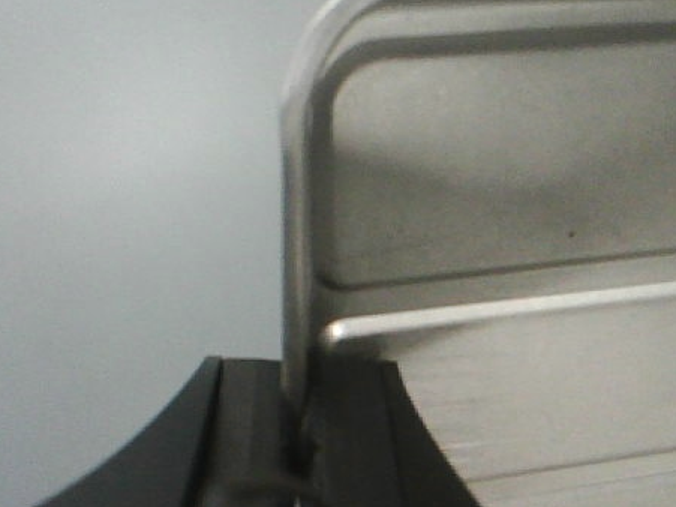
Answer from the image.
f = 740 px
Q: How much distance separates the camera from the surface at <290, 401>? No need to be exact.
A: about 0.11 meters
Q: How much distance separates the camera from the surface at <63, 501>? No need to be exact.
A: about 0.08 meters
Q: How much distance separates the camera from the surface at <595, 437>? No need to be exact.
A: about 0.17 meters
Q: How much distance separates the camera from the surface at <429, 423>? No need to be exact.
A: about 0.16 meters
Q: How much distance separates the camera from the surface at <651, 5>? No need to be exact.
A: about 0.14 meters
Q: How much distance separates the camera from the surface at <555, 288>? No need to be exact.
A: about 0.15 meters
